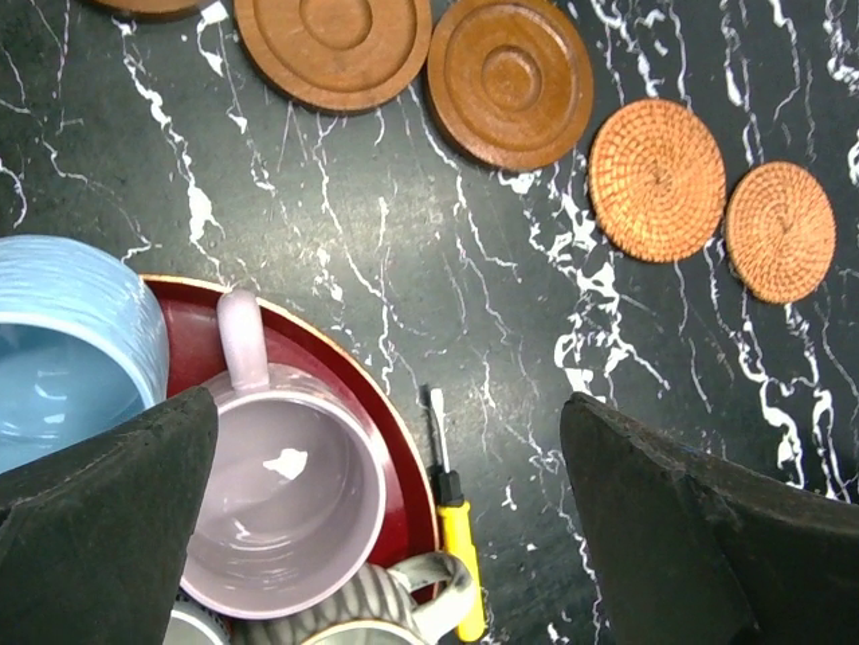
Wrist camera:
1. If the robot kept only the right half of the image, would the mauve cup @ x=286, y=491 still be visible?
no
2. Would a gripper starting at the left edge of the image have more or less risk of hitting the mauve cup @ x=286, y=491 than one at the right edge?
more
